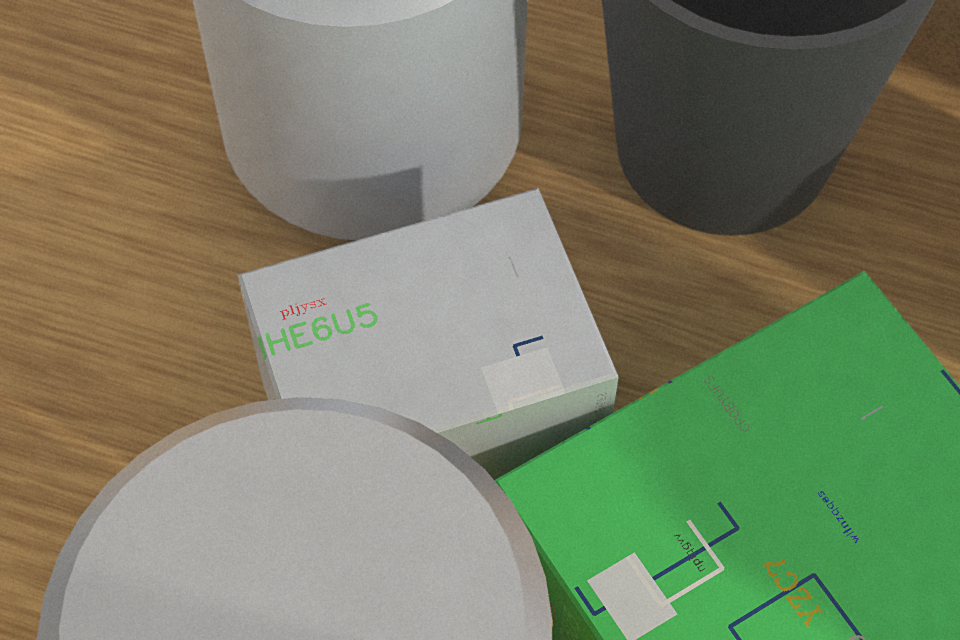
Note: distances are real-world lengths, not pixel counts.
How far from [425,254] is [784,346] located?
7.4cm

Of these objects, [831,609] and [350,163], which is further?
[350,163]

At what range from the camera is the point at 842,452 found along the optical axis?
0.34 meters

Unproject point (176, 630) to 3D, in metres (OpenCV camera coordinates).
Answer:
(-0.043, 0.044, 0.250)

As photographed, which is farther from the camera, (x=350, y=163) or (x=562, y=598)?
(x=350, y=163)

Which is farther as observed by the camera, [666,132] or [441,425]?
[666,132]

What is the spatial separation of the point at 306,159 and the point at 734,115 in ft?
0.30

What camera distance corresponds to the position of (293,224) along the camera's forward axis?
1.348 ft

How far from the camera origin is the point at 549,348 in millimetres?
341

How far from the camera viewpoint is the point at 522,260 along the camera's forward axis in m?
0.35

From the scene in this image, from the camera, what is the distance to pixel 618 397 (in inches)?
15.35

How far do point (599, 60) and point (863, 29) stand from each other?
0.363 ft

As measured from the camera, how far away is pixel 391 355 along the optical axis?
1.115ft

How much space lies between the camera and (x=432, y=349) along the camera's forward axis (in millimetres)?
341

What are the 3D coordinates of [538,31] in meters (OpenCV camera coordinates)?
(0.014, -0.072, 0.438)

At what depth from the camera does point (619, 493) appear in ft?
1.11

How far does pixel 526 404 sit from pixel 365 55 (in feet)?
0.24
